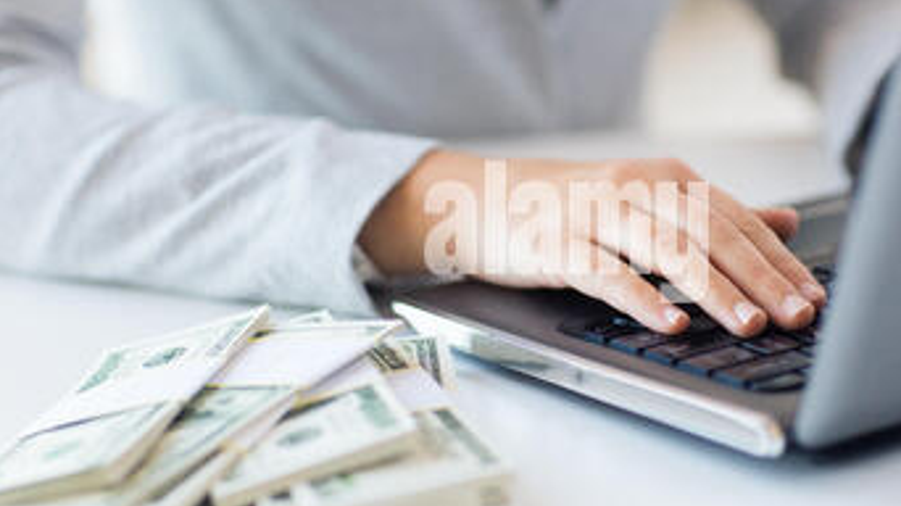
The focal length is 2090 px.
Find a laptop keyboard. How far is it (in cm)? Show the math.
Position in the image: (715, 349)
Endpoints: (562, 330), (812, 354)
Size in the image = √((812 − 562)² + (354 − 330)²) = 251 px
True size ≈ 9.6 cm
Depth = focal length × true size / size in the image = 2090 × 9.6 / 251 = 79.9 cm
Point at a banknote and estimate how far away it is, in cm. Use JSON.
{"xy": [162, 459], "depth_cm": 73.7}
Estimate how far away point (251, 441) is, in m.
0.748
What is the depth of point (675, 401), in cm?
77.3
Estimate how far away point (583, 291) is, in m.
0.877
